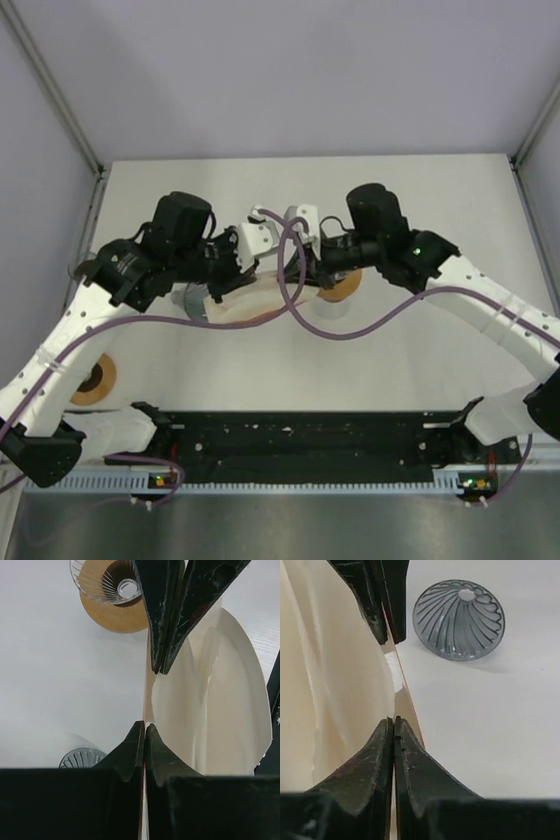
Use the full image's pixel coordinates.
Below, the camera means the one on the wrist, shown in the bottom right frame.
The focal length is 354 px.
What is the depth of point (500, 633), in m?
0.458
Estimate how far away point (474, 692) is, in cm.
44.1
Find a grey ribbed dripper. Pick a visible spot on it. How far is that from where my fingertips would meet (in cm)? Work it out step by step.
Where the fingertips would meet: pixel (394, 728), depth ≈ 14.9 cm
Grey ribbed dripper: pixel (460, 620), depth ≈ 46.2 cm
Ahead = object depth - fingertip depth = 46.2 - 14.9 = 31.3 cm
Right of the fingertips ≈ 7.8 cm
Down from the fingertips ≈ -9.8 cm
Total distance = √(ahead² + right² + down²) = √(31.3² + 7.8² + (-9.8)²) = 33.7 cm
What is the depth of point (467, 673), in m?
0.450
